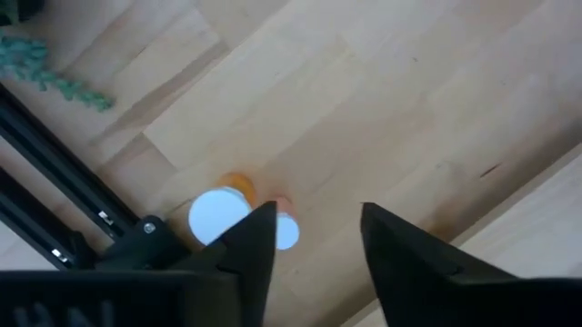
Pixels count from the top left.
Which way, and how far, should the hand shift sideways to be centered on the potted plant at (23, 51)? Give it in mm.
That's 215 mm to the left.
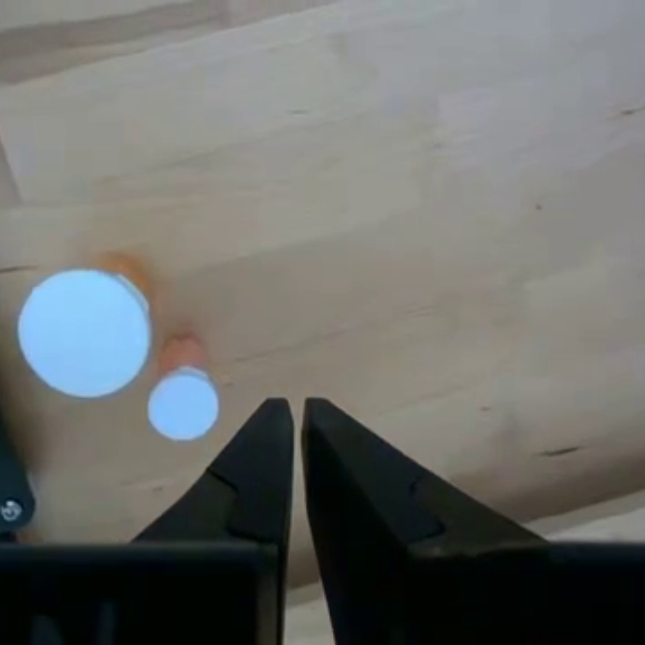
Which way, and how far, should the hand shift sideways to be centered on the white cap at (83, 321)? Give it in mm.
That's 64 mm to the left.
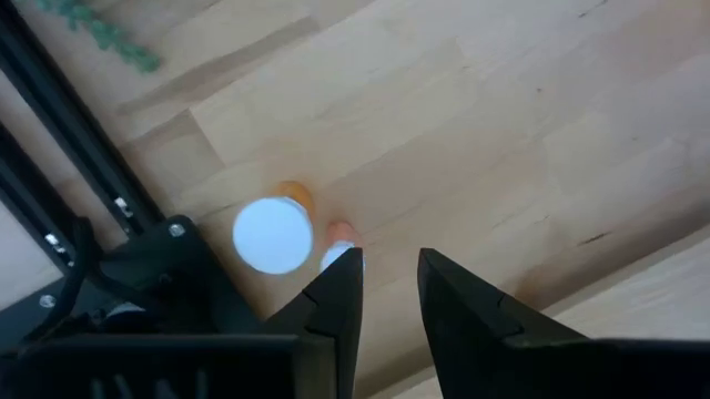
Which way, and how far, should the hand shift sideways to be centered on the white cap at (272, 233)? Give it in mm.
That's 59 mm to the left.
